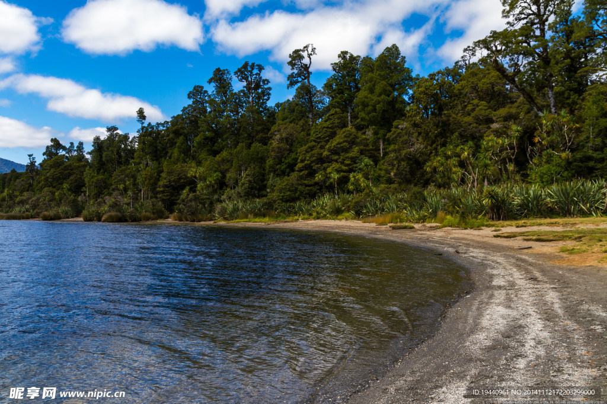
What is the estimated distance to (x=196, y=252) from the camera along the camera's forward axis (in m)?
19.1

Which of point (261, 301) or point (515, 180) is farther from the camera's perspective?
point (515, 180)

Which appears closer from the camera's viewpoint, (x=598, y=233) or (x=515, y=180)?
(x=598, y=233)

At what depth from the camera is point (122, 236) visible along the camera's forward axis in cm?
3012

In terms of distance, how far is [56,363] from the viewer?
5.36 m

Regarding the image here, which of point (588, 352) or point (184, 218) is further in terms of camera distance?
point (184, 218)

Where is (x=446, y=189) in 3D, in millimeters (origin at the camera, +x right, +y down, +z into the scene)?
(15587, -1388, 34969)

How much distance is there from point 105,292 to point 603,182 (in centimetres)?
2920

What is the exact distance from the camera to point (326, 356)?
5211mm

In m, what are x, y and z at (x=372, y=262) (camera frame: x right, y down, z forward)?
(3.02, 2.63, 14.05)

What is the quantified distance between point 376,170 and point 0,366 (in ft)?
147

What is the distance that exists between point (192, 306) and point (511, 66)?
48.7m

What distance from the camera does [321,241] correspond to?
23234 millimetres

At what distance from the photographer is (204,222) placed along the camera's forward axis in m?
52.3

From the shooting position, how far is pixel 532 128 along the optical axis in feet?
120

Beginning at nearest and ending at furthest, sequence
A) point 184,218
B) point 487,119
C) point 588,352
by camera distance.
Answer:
1. point 588,352
2. point 487,119
3. point 184,218

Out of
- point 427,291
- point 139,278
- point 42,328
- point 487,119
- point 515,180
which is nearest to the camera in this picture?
point 42,328

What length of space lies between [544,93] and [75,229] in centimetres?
5934

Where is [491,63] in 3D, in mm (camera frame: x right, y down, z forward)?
(24778, -18222, 42281)

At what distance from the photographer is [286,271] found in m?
13.0

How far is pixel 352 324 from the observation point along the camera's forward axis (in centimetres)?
662

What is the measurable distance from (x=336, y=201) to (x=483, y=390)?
37.8 meters

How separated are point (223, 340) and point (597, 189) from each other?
82.7 feet
